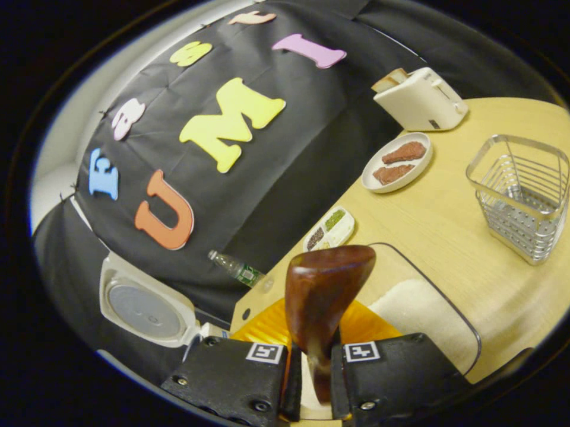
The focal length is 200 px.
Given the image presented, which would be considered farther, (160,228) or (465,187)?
(160,228)

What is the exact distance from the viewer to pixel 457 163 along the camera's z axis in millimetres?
234

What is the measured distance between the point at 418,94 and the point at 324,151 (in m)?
0.389

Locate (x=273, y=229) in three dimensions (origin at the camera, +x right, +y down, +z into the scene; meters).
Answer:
(-0.043, 0.065, 0.690)

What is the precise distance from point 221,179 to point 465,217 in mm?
705

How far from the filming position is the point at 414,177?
31.3 cm

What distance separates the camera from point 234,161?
0.650m

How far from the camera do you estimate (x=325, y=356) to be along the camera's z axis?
0.217ft

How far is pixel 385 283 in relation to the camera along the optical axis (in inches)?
8.86

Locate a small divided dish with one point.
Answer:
(330, 228)

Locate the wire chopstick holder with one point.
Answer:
(522, 196)

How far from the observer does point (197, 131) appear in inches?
24.68

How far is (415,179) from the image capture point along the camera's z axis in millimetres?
321

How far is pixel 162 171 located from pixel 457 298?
36.91 inches

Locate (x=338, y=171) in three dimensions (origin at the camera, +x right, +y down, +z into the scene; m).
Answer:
(0.182, -0.165, 0.622)

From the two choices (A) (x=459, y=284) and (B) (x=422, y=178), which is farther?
(B) (x=422, y=178)

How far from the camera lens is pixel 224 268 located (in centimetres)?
56.4

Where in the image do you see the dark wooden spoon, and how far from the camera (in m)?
[326,287], 0.056 m

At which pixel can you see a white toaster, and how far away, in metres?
(421, 98), 0.250 metres

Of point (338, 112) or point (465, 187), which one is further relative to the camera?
point (338, 112)

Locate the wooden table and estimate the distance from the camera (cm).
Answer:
(436, 225), 21.5 cm

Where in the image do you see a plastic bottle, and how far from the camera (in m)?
(237, 268), 0.544 m

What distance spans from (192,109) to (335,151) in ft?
2.006
